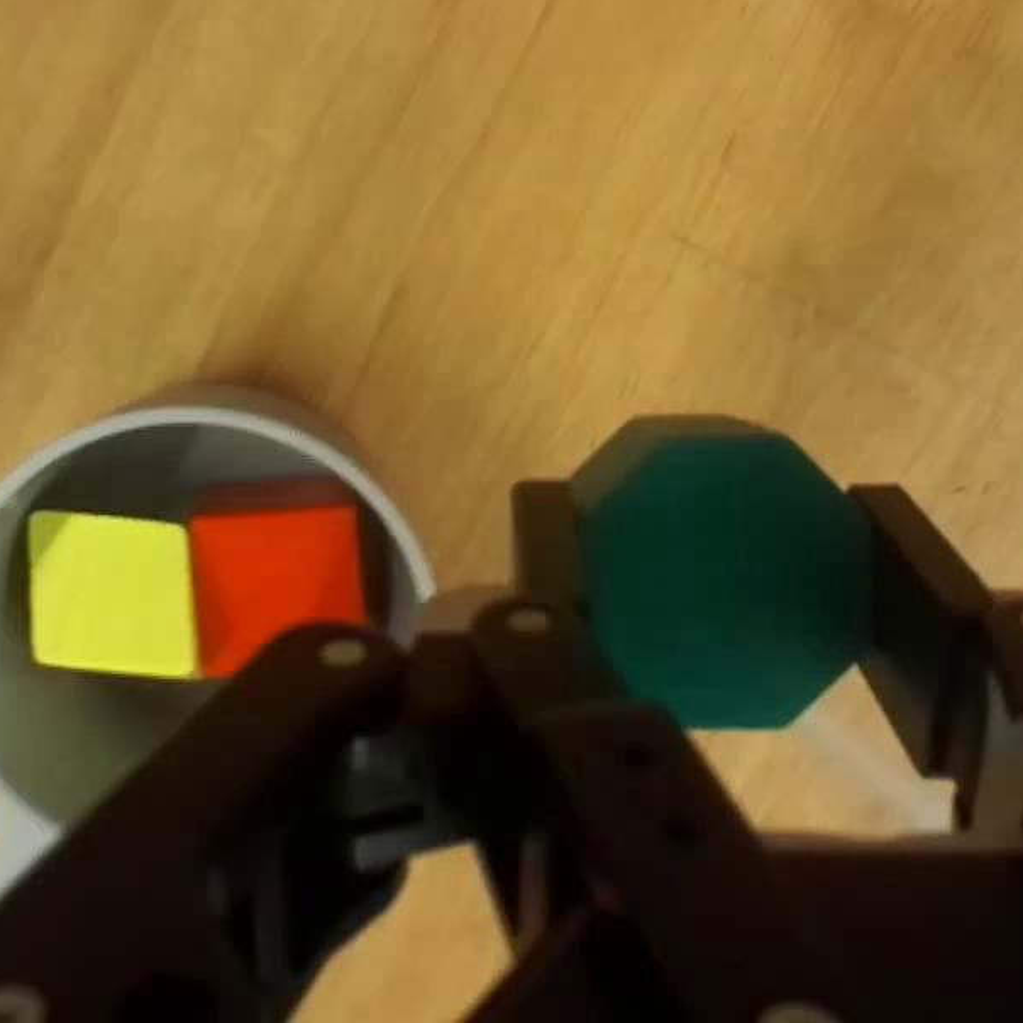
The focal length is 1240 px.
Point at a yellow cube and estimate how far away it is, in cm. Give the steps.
Location: (114, 595)
Endpoints: (26, 589), (193, 602)
Apparent size = √((193 - 26)² + (602 - 589)²) = 168 px
Actual size ≈ 3.0 cm
Depth = focal length × actual size / apparent size = 1240 × 3.0 / 168 = 22.1 cm
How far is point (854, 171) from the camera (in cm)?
26.9
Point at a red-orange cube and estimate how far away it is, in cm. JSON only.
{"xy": [278, 573], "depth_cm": 23.7}
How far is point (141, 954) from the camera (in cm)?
8.3
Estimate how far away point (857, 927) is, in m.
0.087
